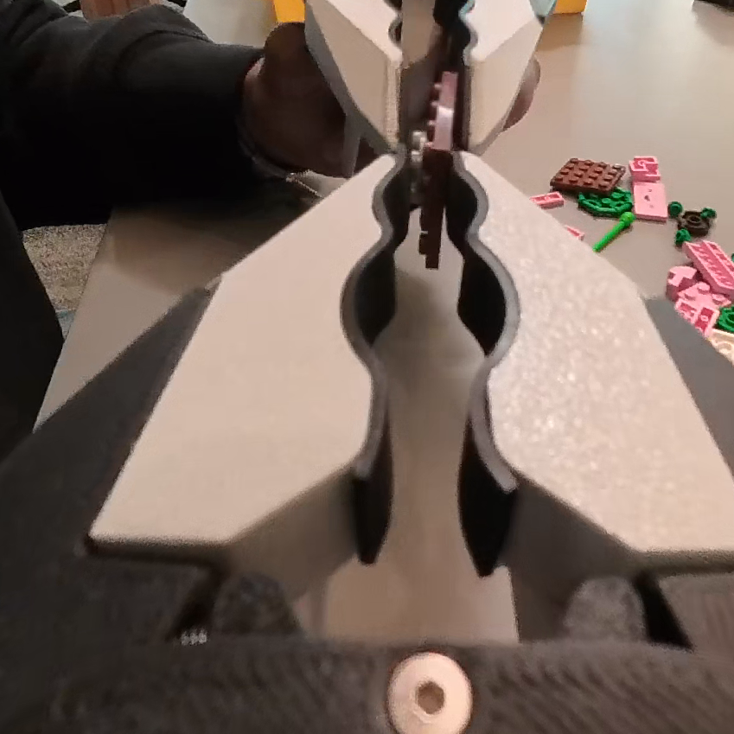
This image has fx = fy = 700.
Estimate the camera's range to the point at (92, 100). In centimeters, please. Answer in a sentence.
Measured from the camera, the point at (92, 100) is 35.0 centimeters away.
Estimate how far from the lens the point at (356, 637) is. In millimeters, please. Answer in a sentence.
In camera coordinates, the point at (356, 637) has a depth of 211 millimeters.
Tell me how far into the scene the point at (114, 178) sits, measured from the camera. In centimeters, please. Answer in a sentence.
Seen from the camera, the point at (114, 178) lies at a depth of 37.6 centimeters.
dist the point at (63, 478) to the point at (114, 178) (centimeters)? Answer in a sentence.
The actual distance between the point at (63, 478) and the point at (114, 178) is close to 33.7 centimeters.
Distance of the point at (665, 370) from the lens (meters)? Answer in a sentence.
From the viewpoint of this photo, the point at (665, 370) is 0.082 meters away.
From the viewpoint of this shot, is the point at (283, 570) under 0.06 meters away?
No
